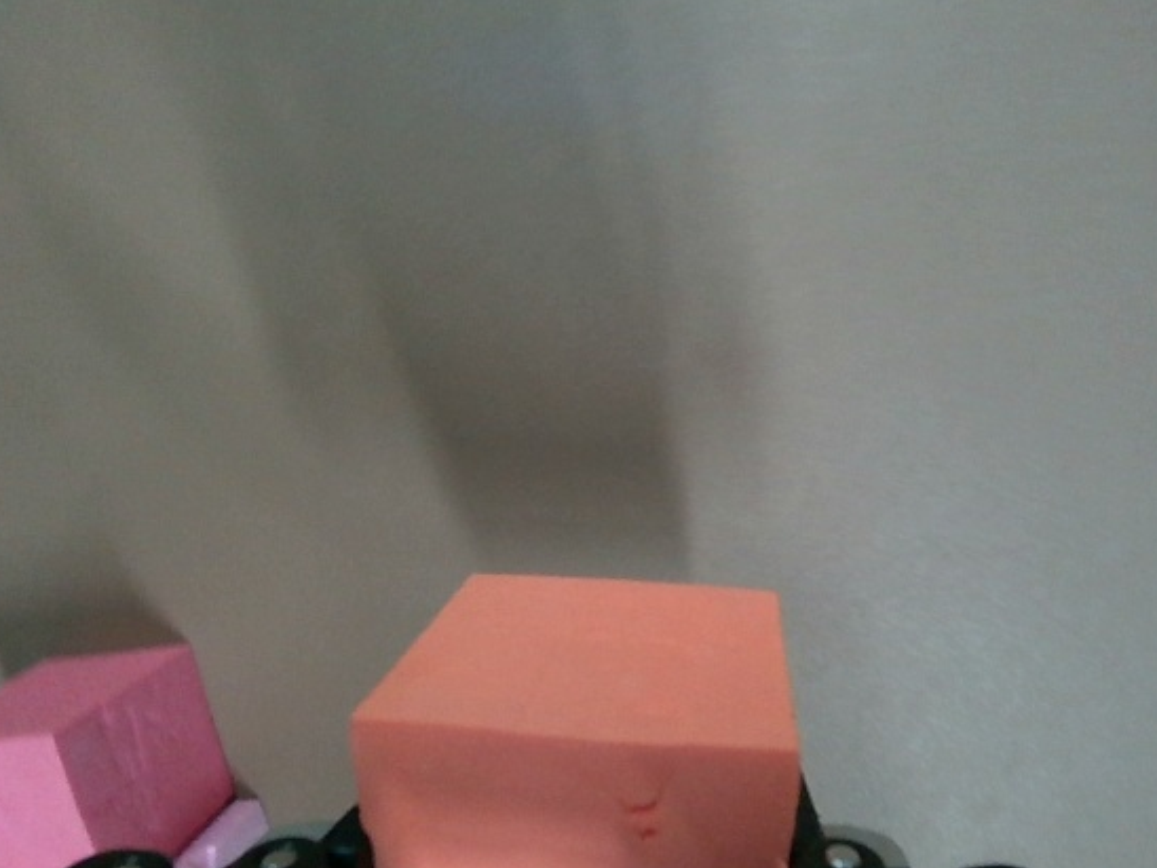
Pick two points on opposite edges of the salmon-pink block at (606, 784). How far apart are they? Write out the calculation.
Real size ≈ 6.1 cm
Edge pixels: (359, 784), (799, 784)
Apparent size = 799 − 359 = 440 px
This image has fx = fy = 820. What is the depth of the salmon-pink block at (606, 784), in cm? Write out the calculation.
Distance = focal length × real size ÷ apparent size = 820 × 6.1 ÷ 440 = 11.4 cm
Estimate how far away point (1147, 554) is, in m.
0.24
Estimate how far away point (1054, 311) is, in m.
0.23
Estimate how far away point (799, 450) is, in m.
0.24
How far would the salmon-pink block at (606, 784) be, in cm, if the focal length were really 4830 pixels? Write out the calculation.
Distance = focal length × real size ÷ apparent size = 4830 × 6.1 ÷ 440 = 67.0 cm
